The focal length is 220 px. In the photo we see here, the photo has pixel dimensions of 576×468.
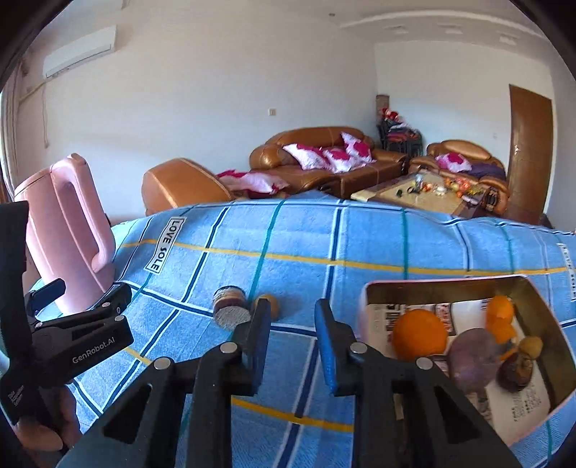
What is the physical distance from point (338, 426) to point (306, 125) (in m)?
3.070

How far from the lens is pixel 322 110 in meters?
2.688

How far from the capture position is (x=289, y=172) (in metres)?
1.938

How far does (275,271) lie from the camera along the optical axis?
0.235m

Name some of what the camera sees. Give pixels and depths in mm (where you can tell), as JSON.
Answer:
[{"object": "dusky purple round fruit", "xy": [472, 355]}, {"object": "sky-blue woven cloth", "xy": [306, 230], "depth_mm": 253}, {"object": "bright orange round fruit", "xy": [419, 335], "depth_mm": 129}, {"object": "pink-rimmed box", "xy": [364, 324], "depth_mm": 140}]

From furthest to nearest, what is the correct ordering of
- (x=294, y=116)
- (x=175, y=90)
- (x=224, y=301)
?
(x=294, y=116), (x=175, y=90), (x=224, y=301)

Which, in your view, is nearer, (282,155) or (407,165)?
(282,155)

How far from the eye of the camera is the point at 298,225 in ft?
0.849

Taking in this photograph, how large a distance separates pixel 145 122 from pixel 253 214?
208.3 centimetres

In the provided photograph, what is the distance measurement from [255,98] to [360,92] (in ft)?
6.904

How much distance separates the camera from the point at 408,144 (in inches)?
114.44

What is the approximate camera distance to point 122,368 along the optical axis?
14.4cm

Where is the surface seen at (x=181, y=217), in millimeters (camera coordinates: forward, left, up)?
(308, 167, 46)

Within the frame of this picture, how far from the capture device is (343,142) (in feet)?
8.738

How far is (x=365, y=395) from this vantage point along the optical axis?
0.053m

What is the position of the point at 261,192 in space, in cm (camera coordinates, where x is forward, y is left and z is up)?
(127.4, 17.5, 32.7)

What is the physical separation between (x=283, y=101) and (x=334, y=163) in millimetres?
1085

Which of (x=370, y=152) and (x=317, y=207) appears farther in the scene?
(x=370, y=152)
